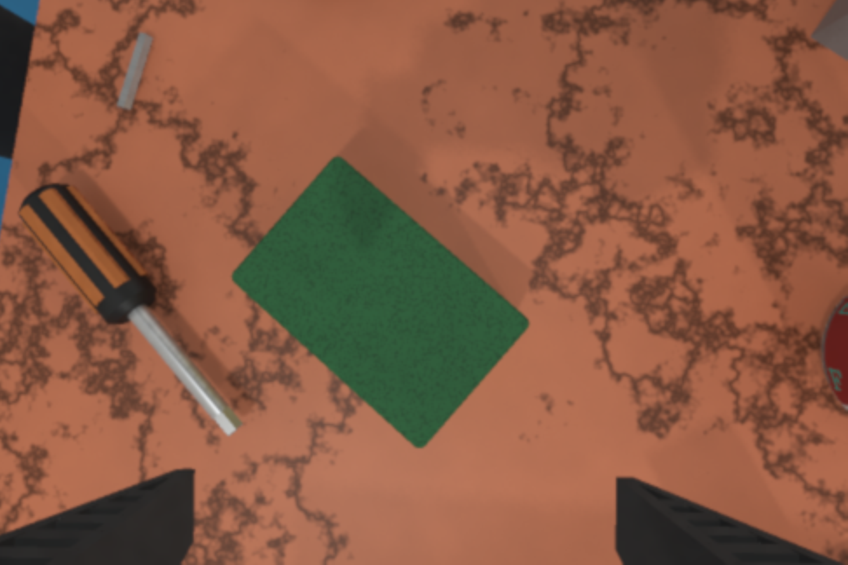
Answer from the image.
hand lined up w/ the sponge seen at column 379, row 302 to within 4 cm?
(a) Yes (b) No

a

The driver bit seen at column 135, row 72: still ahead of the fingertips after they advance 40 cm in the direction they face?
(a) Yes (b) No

b

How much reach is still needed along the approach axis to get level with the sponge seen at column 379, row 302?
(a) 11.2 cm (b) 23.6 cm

a

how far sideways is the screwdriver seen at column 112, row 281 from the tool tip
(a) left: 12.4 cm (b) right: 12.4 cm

a

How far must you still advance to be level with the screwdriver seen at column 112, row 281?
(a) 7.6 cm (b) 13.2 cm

b

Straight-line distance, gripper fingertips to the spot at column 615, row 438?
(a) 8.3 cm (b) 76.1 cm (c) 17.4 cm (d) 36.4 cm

c

